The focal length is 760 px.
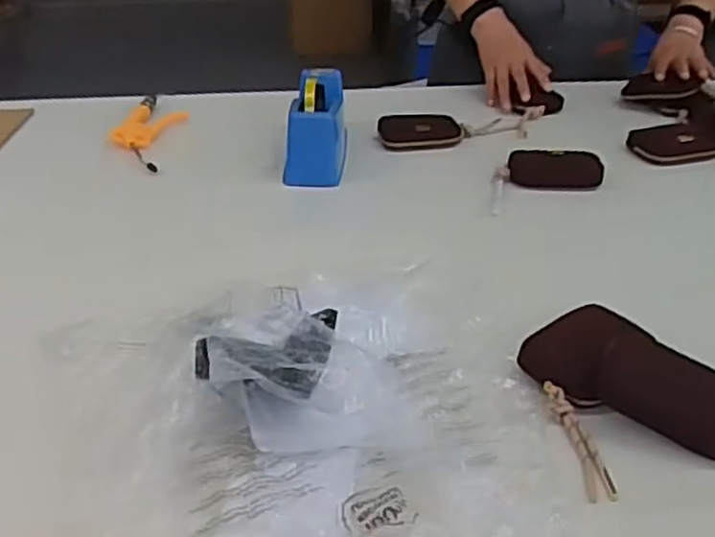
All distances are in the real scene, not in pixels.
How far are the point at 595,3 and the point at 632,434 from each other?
33.06 inches

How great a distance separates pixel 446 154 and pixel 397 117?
0.102 m

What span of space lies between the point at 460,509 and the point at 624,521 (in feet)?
0.367

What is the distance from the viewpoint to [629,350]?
0.646m

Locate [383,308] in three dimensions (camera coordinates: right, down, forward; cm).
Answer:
(2.4, 3.6, 68.8)

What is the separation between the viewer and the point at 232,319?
684 mm

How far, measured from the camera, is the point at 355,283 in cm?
72.7

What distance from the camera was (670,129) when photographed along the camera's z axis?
3.336 ft

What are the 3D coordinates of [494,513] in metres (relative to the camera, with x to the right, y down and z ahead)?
(0.093, 0.166, 0.518)

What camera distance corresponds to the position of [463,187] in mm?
928

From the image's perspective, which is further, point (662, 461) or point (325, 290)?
point (325, 290)

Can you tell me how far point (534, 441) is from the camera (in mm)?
575

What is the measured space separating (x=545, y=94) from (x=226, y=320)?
0.657 metres

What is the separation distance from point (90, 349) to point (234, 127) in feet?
1.785

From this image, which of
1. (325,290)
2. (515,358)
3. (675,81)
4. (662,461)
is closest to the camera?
(662,461)

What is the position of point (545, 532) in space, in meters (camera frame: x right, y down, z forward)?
(0.125, 0.175, 0.505)

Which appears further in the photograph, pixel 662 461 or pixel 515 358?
pixel 515 358

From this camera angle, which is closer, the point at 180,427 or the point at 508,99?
the point at 180,427

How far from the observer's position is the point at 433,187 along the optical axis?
36.95 inches

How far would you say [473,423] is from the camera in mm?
592

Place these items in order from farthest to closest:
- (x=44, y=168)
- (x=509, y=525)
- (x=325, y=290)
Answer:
(x=44, y=168)
(x=325, y=290)
(x=509, y=525)

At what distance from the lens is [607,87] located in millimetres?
1151

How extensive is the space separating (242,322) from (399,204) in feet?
1.005
